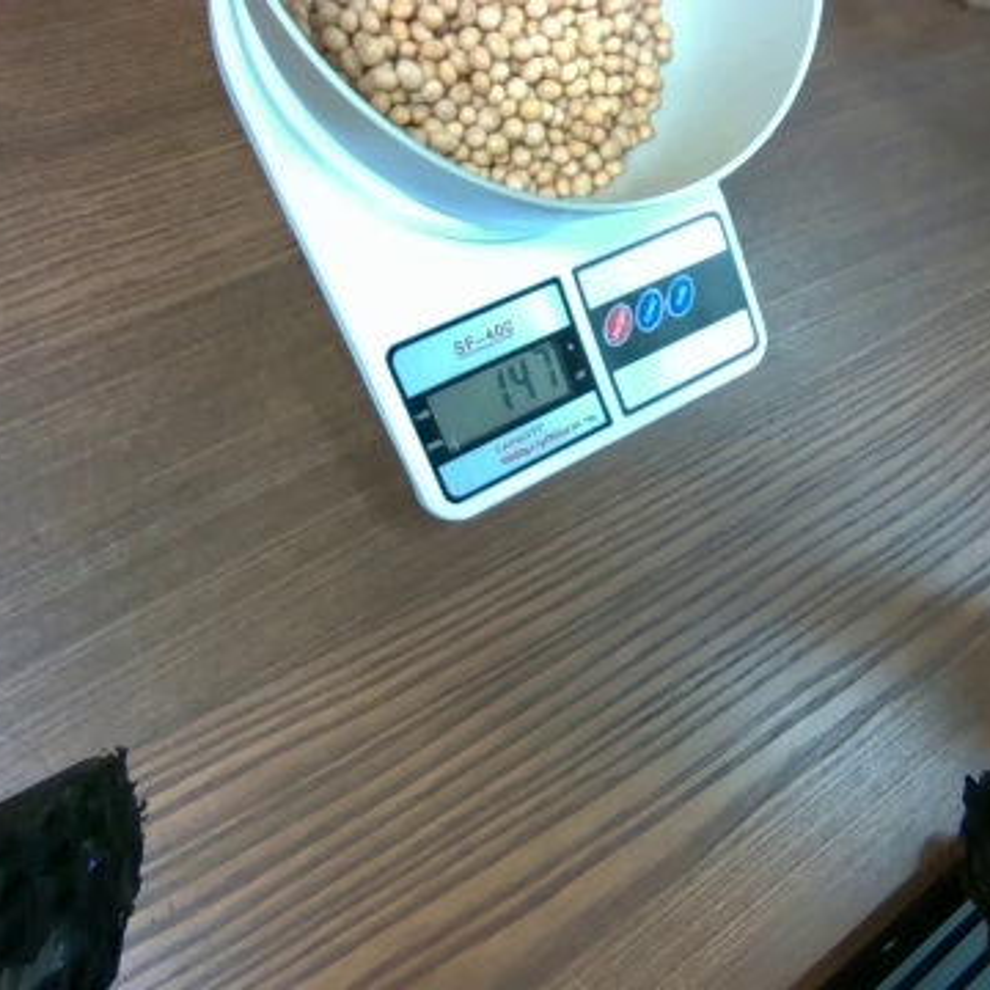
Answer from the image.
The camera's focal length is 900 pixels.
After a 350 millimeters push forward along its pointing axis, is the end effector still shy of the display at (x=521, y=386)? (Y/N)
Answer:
N
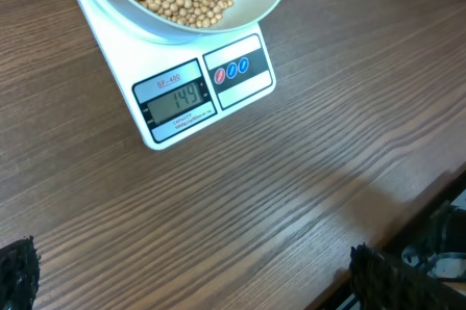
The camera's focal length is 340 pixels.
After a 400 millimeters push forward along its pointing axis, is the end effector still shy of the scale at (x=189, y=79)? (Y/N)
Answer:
N
